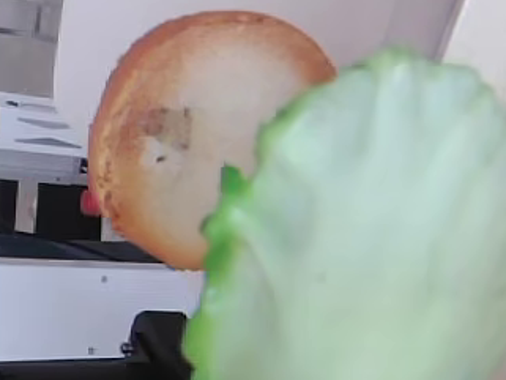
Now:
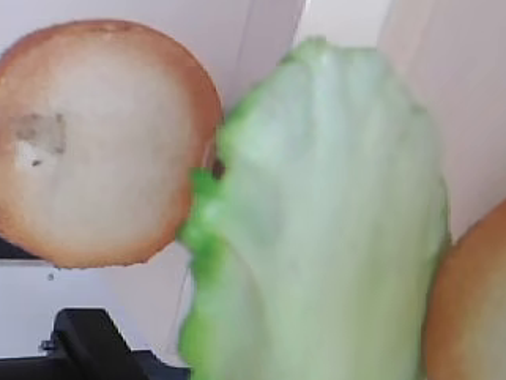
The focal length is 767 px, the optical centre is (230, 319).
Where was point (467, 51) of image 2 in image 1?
out of view
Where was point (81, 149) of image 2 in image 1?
[204, 146]
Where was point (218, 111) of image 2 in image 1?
hidden
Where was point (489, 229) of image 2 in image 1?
out of view
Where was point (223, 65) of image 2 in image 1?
[344, 61]
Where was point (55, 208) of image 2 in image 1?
[175, 207]
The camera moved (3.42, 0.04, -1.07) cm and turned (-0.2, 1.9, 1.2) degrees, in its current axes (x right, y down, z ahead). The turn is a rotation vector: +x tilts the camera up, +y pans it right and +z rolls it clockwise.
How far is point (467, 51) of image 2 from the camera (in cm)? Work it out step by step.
In image 1: out of view, so can't triangulate
Estimated depth ≈ 20.1 cm
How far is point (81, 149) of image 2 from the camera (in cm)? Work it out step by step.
In image 1: (204, 146)
Lens distortion: small
Without the rotation = (204, 146) rotated by (0.2, -1.9, -1.2) degrees = (175, 144)
Parallax in x = 175 - 81 = 94 px
Pixels from centre = 175 - 230 = -55 px
Depth = (focal length · move right - pixels from centre · move ahead) / parallax = (767 · 3.42 - (-55) · (-1.07)) / 94 = (2623.14 - 58.85) / 94 = 2564.29 / 94 = 27.3 cm
